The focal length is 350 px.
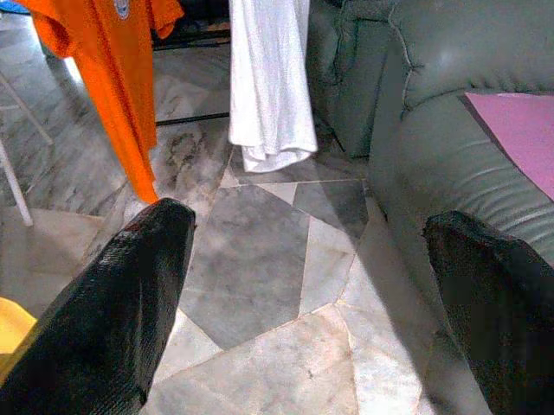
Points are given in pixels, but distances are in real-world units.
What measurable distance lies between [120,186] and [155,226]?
1086mm

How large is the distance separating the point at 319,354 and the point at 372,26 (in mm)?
741

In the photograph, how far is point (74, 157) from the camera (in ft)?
3.803

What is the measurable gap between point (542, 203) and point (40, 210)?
46.22 inches

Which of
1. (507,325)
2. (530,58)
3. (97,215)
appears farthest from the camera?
(97,215)

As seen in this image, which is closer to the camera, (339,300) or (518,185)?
(518,185)

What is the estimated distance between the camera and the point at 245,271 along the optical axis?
87.0cm

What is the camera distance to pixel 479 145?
577mm

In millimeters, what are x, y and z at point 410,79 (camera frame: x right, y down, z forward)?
(252, -233, 658)

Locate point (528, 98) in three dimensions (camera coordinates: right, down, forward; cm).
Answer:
(47.2, -19.6, 65.3)

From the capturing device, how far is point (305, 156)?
39.42 inches

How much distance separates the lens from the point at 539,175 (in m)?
0.527

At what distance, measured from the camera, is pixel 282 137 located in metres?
0.877

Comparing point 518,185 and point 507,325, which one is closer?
point 507,325

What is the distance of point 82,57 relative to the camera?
2.056 ft

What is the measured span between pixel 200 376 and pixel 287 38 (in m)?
0.738

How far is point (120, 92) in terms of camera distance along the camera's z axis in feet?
2.413

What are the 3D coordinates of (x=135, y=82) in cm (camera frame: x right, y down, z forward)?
(-32.2, -27.5, 79.2)

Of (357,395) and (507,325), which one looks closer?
(507,325)

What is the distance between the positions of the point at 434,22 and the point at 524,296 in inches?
28.06

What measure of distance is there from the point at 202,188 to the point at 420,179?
64.3 centimetres

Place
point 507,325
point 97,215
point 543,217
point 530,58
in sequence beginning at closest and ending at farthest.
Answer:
point 507,325, point 543,217, point 530,58, point 97,215

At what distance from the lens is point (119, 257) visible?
66 millimetres
